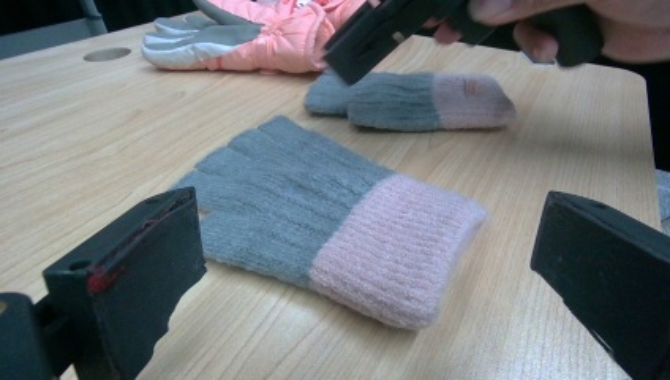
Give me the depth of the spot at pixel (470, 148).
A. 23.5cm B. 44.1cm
A.
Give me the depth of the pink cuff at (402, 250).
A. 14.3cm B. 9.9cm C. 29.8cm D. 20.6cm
A.
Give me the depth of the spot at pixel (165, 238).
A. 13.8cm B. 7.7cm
B.
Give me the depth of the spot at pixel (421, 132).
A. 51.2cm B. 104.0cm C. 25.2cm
C.
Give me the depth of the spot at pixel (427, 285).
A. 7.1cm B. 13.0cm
B.
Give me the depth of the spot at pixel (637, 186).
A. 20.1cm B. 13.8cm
A.
